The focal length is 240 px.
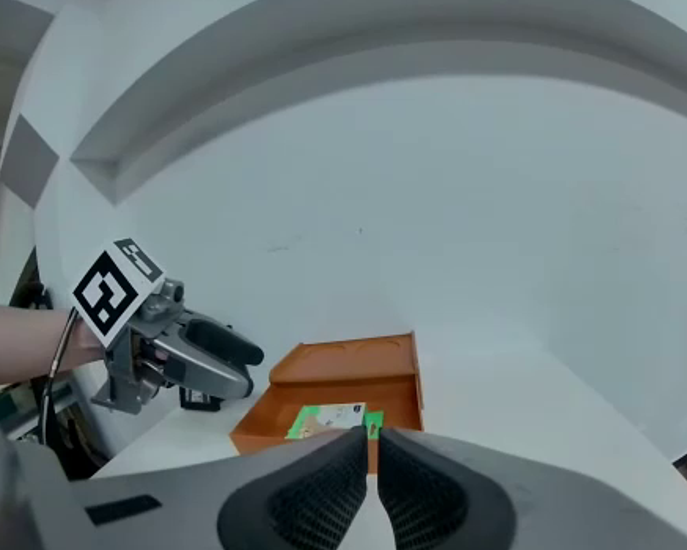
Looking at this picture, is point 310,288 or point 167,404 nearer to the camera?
point 310,288

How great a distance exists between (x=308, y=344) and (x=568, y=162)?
0.684m

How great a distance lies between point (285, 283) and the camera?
513 millimetres

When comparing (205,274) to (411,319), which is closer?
(411,319)

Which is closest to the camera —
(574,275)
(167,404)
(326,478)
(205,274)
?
(326,478)

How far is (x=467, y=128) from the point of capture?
0.401m

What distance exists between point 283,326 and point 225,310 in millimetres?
163

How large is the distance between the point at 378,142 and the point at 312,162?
13.8cm

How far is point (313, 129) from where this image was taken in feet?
1.547

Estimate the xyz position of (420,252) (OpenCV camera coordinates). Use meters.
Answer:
(0.146, -0.046, 0.442)

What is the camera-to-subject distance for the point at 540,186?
1.231 ft

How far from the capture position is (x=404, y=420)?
0.995 feet

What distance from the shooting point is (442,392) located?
0.350 meters

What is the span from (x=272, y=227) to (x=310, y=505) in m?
0.508

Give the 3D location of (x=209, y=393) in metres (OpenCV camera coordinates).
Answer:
(-0.122, 0.101, 0.183)

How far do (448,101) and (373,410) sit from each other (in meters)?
0.587

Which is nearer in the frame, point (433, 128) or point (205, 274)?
point (433, 128)

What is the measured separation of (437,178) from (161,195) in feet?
2.310

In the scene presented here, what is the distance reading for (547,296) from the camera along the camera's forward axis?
386 mm

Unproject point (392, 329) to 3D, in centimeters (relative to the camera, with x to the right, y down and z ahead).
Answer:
(9.9, 11.0, 46.7)

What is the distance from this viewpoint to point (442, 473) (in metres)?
0.051

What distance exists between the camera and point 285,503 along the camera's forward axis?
4.6cm

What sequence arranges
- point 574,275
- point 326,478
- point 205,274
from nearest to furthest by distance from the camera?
point 326,478 < point 574,275 < point 205,274
